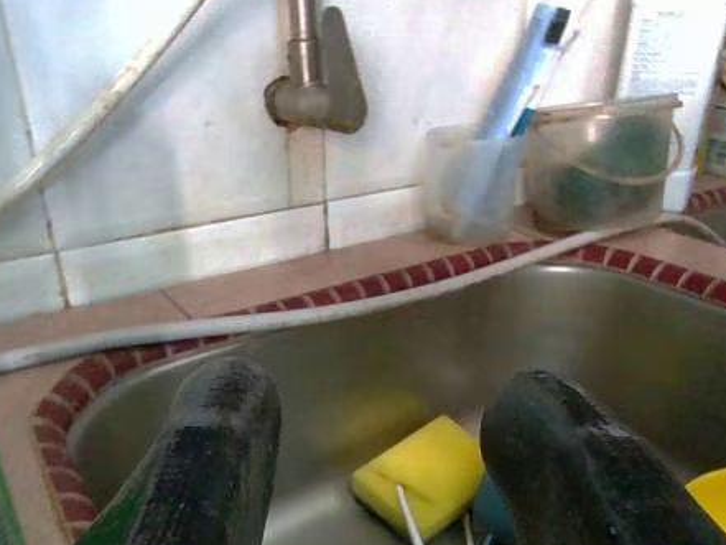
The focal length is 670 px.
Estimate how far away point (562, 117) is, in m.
0.475
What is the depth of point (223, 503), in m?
0.067
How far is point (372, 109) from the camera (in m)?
0.473
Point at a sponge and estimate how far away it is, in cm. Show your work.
Position in the image: (437, 463)
Edge pixels: (399, 443), (451, 521)
Size in pixels = √((451 − 399)² + (521 − 443)²) = 94 px
Actual size ≈ 6.6 cm
Distance = focal length × actual size ÷ size in pixels = 670 × 6.6 ÷ 94 = 47.0 cm
